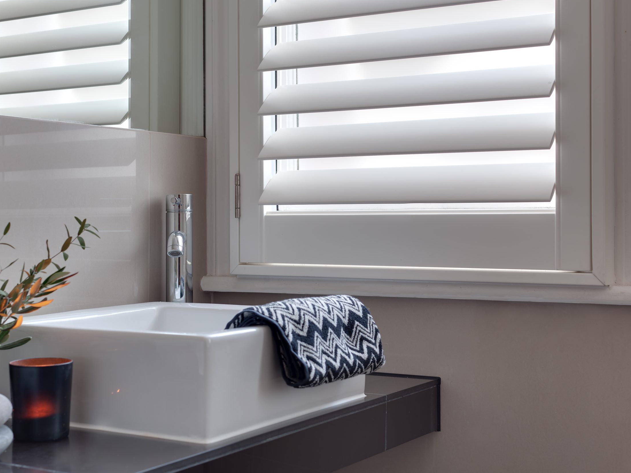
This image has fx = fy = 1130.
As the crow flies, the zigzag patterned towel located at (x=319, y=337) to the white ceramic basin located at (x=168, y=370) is twenty-three centimetres.
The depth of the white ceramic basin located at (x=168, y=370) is one hundred thirty-nine centimetres.
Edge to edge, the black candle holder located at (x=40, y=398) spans seven centimetres.
